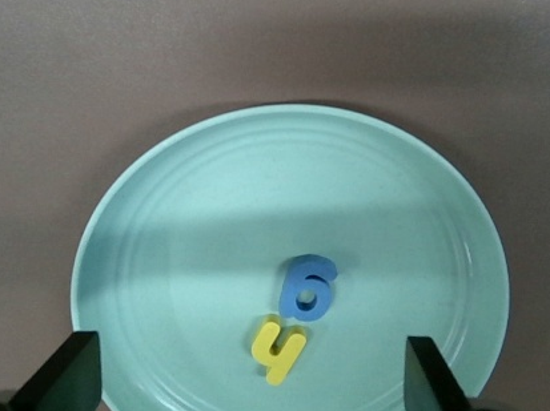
the spot at (373, 331) range from camera (inches): 10.6
range the green plate @ (123, 228) to the spot at (212, 162) (inches): 2.0
depth at the green plate @ (123, 228) (inches): 9.5
farther one between the spot at (104, 286) and the spot at (445, 385): spot at (104, 286)
nearest to cam (the spot at (177, 401)|the spot at (212, 162)): spot at (212, 162)
the spot at (103, 109) distance from viewpoint (inches): 9.2
point-to-point distance the spot at (103, 109)–the spot at (177, 401) (inches): 6.1
viewer distance to the spot at (349, 315) (inches): 10.4
